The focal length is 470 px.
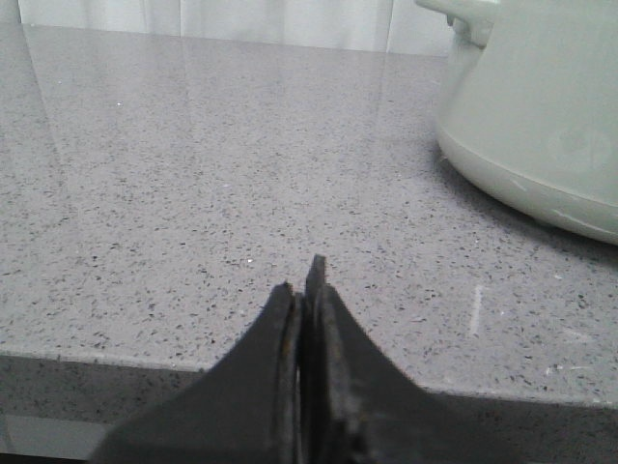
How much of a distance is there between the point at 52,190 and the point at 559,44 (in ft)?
0.97

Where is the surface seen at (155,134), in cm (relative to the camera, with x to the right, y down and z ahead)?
(-12.5, -6.1, 38.5)

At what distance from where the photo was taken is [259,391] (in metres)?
0.07

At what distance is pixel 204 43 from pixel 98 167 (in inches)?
17.81

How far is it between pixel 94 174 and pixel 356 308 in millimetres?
205

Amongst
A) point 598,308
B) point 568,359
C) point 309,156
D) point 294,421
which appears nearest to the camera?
point 294,421

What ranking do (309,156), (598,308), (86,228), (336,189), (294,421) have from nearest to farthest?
(294,421) < (598,308) < (86,228) < (336,189) < (309,156)

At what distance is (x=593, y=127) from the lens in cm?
23.2

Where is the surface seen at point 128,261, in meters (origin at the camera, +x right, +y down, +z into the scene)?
(-0.090, 0.025, 0.236)

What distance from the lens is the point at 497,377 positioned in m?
0.19

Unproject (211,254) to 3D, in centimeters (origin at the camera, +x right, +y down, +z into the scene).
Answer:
(-5.1, 2.3, 24.5)

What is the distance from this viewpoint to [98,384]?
184 millimetres

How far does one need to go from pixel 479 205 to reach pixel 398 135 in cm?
13.0

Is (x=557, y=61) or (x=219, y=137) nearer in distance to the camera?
(x=557, y=61)

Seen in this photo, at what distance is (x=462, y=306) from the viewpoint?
22.1 centimetres

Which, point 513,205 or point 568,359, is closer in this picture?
point 568,359

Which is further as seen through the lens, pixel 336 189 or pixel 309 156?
pixel 309 156

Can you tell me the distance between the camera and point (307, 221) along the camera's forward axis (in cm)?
27.9

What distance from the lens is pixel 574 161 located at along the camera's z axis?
0.24m

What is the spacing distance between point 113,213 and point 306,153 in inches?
6.06

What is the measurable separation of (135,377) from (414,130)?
1.081 ft

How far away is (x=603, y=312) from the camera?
223 mm

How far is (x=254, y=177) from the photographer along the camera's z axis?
0.33 metres
